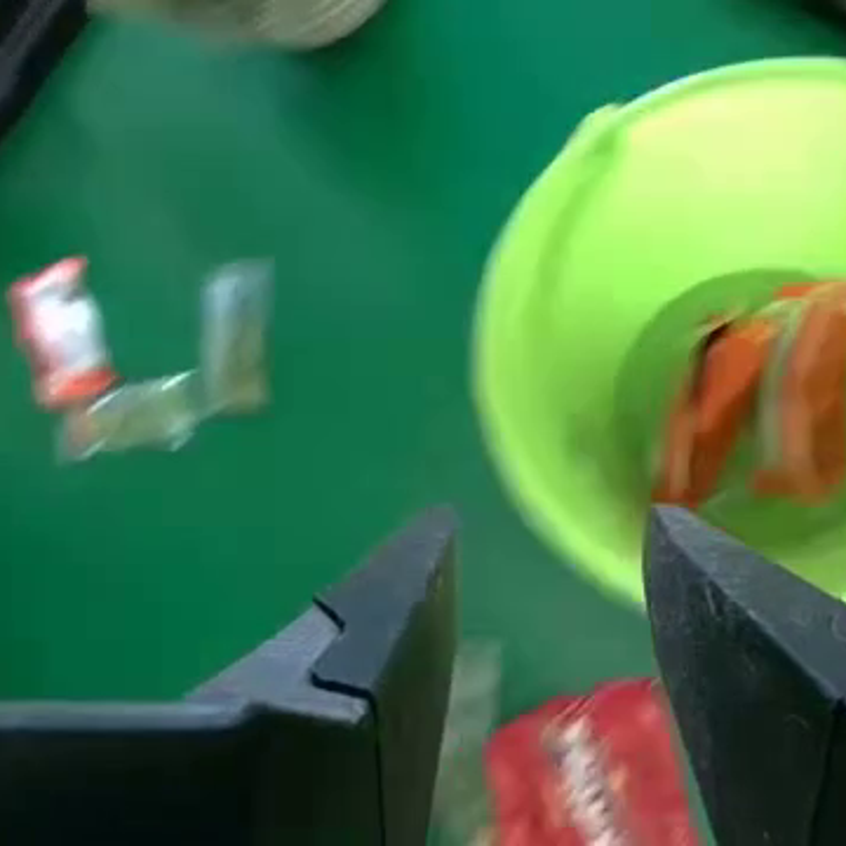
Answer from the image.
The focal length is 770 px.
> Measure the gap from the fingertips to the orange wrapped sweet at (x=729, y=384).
Roughly 7.2 in
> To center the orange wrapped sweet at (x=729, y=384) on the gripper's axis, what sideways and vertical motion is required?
2.9 in to the right / 1.2 in down
